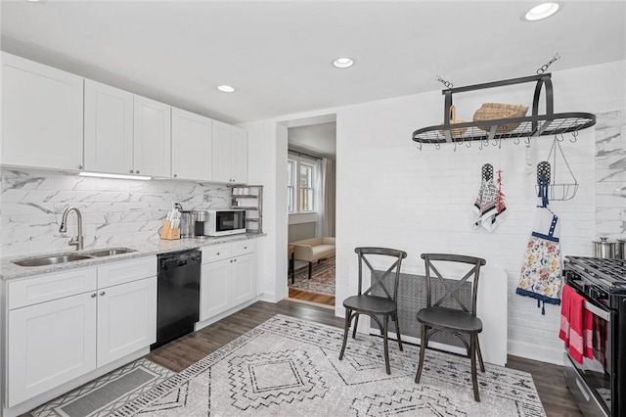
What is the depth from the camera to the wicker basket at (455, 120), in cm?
257.8
